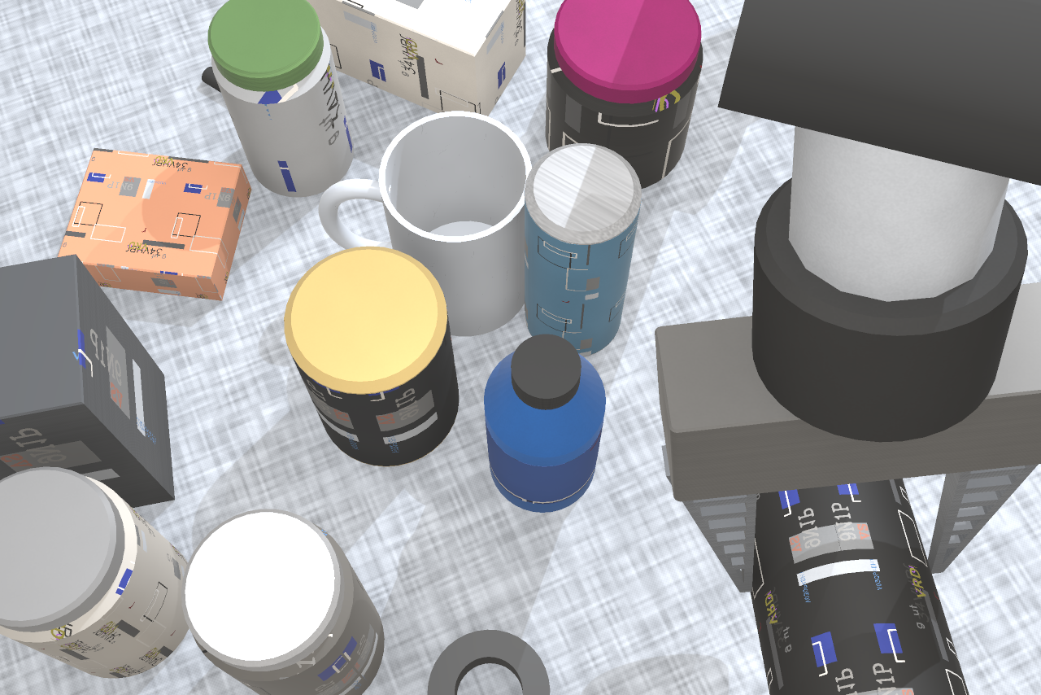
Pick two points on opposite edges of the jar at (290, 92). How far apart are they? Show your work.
Actual size ≈ 5.9 cm
Opposite edges: (227, 108), (338, 81)
Size in pixels = √((338 − 227)² + (108 − 81)²) = 114 px
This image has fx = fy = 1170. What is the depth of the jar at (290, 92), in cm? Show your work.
Depth = focal length × actual size ÷ size in pixels = 1170 × 5.9 ÷ 114 = 60.6 cm
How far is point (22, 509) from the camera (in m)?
0.475
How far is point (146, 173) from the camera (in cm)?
65.2
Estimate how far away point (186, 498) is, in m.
0.604
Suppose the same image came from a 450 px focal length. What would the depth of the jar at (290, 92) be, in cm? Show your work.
Depth = focal length × actual size ÷ size in pixels = 450 × 5.9 ÷ 114 = 23.3 cm
